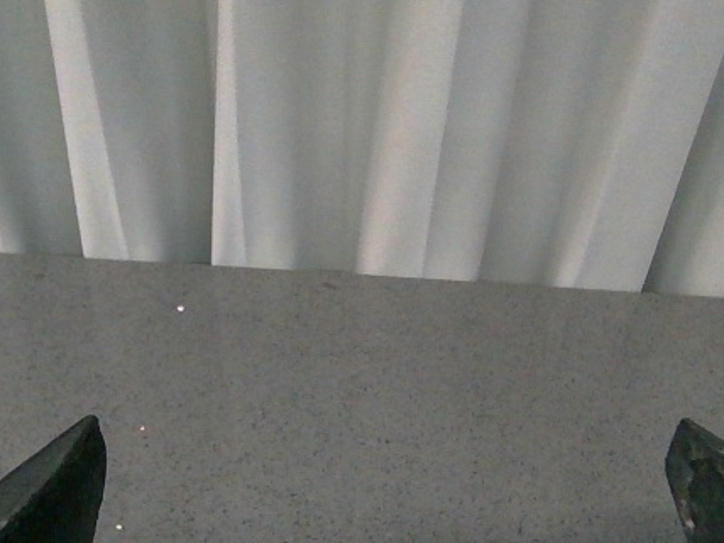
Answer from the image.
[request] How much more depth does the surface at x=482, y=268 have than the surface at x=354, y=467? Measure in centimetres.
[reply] ~25.8cm.
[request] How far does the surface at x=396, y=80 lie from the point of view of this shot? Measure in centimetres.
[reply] ~59.5cm.
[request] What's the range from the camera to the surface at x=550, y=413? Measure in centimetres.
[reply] ~52.4cm.
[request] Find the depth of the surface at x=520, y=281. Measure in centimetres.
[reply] ~72.5cm.
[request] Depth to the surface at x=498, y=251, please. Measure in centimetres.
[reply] ~70.3cm.
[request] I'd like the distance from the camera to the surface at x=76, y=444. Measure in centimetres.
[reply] ~8.6cm.
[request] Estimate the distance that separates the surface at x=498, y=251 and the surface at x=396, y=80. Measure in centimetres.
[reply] ~21.1cm.
